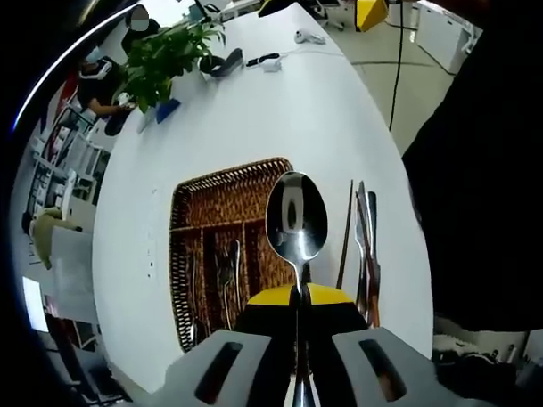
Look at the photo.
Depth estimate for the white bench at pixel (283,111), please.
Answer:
about 39.7 centimetres
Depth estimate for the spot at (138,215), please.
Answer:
about 46.1 centimetres
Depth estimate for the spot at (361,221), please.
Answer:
about 27.4 centimetres
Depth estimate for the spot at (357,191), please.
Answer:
about 29.2 centimetres
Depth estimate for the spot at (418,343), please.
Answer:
about 17.1 centimetres
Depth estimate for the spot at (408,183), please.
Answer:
about 26.6 centimetres
